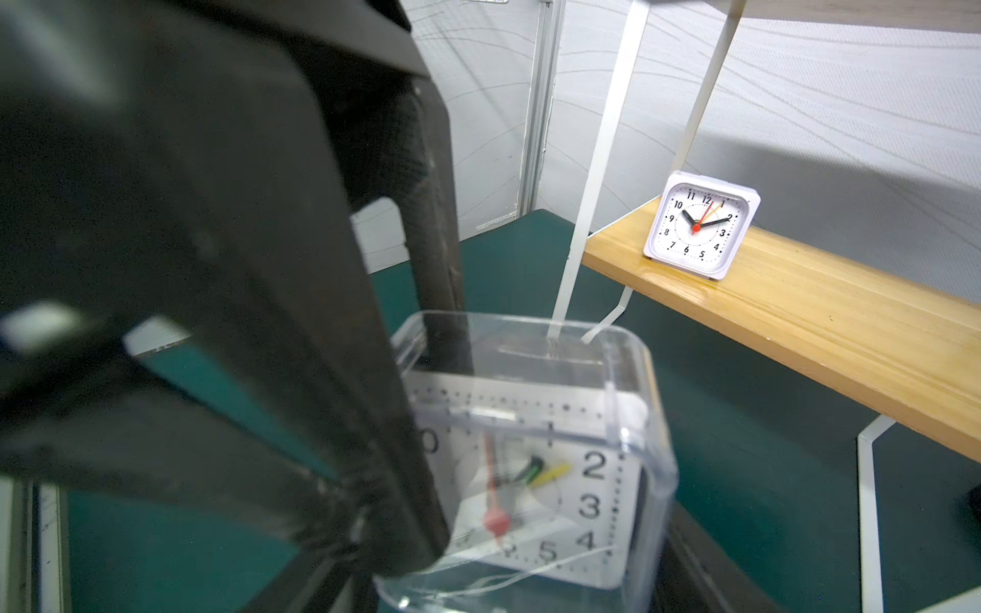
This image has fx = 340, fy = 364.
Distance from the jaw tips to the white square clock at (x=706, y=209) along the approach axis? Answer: In the pointing direction, the distance still to close between the jaws and the white square clock at (x=706, y=209) is 7 inches.
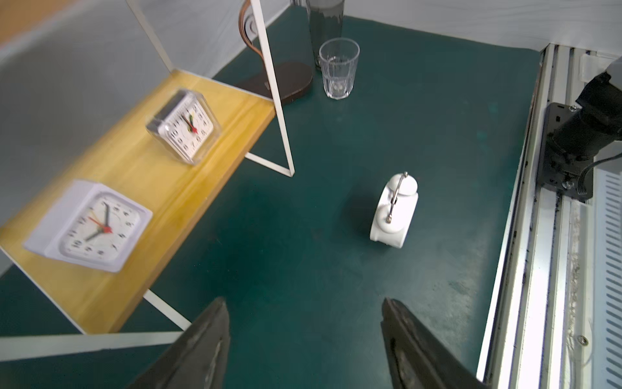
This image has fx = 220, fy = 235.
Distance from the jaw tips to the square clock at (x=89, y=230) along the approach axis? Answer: In the pointing direction, the distance still to close between the jaws and the square clock at (x=89, y=230) is 3 inches.
